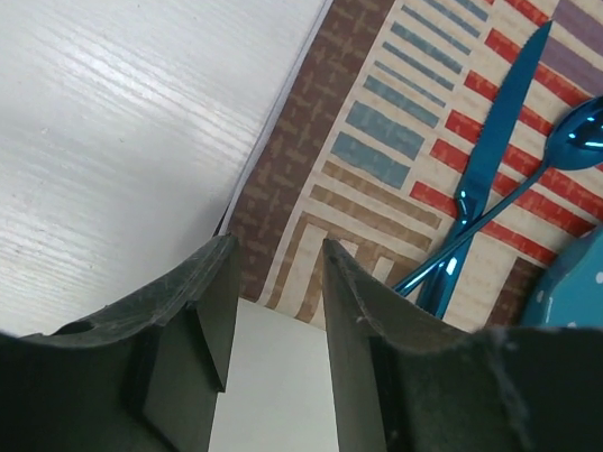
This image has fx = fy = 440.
The side-to-side move that centers the gripper on the knife is 117 millimeters to the right.
The distance from the fingertips to the spoon is 215 millimeters.
Looking down the gripper's axis, the fingertips are behind the knife by 85 millimeters.
